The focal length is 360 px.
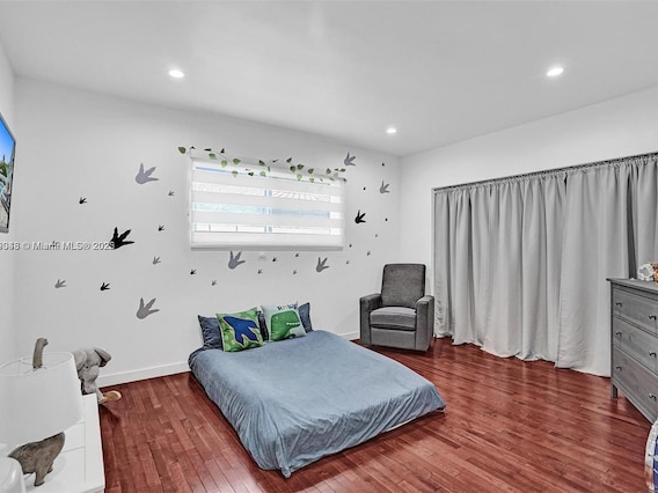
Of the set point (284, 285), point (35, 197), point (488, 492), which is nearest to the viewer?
point (488, 492)

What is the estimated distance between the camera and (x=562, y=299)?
150 inches

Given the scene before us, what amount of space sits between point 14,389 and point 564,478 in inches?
107

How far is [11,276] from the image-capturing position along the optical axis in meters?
2.87

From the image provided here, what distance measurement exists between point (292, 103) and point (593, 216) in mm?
3315

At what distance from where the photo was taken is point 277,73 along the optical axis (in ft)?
9.68

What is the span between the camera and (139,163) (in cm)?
360

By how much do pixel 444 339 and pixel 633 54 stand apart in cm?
371

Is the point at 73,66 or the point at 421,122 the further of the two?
the point at 421,122

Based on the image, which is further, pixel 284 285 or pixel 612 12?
pixel 284 285

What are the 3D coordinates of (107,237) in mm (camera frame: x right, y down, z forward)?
(-2102, -83, 3449)

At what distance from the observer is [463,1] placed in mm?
2072

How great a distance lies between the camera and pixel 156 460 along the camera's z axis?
2264 millimetres

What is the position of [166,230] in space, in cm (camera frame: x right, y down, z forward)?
(-167, -16, 373)

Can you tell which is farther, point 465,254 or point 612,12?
point 465,254

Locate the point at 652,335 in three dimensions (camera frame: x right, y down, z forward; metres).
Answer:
(2.23, 0.61, 2.42)

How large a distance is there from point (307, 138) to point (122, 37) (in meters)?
2.45

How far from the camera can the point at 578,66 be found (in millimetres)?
2786

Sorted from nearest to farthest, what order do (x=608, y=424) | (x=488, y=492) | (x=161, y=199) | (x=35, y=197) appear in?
(x=488, y=492) → (x=608, y=424) → (x=35, y=197) → (x=161, y=199)

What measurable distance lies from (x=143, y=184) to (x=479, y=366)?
13.2 feet

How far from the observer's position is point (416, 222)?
540 centimetres

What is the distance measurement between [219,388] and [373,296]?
2442mm

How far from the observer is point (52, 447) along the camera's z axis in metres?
1.55
